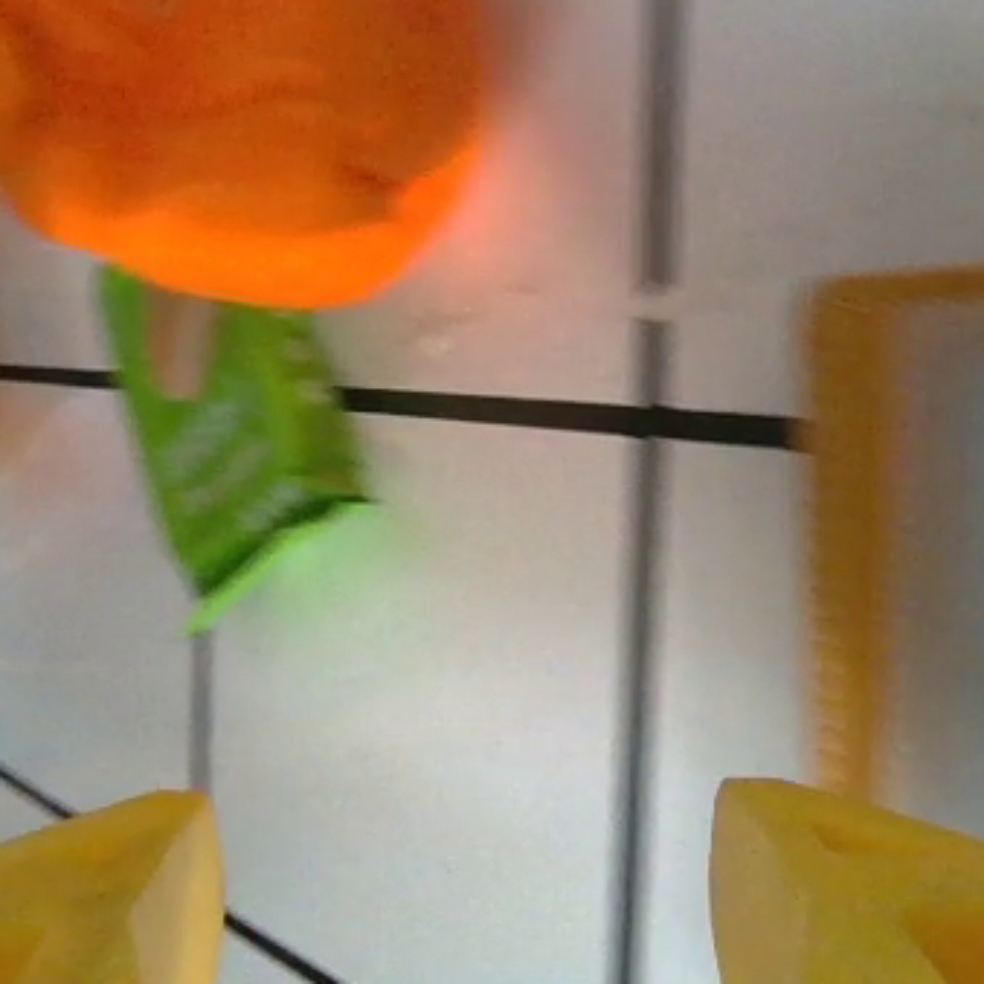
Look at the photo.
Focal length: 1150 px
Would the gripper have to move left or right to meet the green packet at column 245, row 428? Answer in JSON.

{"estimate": "left"}

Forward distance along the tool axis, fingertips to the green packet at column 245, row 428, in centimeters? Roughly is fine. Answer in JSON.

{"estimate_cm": 9}

